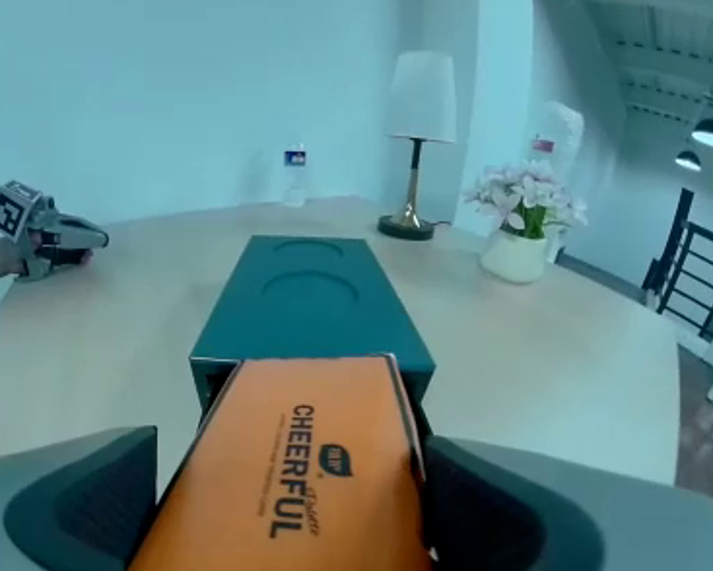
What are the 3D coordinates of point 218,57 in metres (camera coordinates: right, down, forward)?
(-0.335, -0.613, 0.606)

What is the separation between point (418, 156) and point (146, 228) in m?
0.636

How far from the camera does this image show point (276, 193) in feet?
2.896

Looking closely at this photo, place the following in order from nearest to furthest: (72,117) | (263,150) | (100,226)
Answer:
(72,117), (100,226), (263,150)

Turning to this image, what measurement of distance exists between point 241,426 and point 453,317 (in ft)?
1.056

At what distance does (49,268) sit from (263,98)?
70.0 cm

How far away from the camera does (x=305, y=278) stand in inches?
10.23

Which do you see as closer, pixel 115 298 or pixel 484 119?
pixel 115 298

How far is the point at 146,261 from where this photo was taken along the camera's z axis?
0.411 meters

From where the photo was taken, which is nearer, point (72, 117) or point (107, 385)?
point (107, 385)

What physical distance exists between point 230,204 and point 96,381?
71.5 centimetres

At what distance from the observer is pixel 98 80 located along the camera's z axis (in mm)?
446

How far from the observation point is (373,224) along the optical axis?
28.43 inches

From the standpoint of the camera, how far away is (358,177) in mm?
1057

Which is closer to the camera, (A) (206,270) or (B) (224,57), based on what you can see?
(A) (206,270)

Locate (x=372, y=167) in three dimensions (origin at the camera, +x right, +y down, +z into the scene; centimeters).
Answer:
(6.7, -44.0, 107.5)

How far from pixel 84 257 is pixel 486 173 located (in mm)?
694

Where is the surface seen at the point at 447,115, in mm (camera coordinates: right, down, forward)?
(181, -319, 519)

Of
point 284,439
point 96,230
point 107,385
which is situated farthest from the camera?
point 96,230

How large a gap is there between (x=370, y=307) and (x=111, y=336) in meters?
0.266

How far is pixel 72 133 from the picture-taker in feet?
1.497

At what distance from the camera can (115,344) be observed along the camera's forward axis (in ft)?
0.749

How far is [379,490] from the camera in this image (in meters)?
0.068
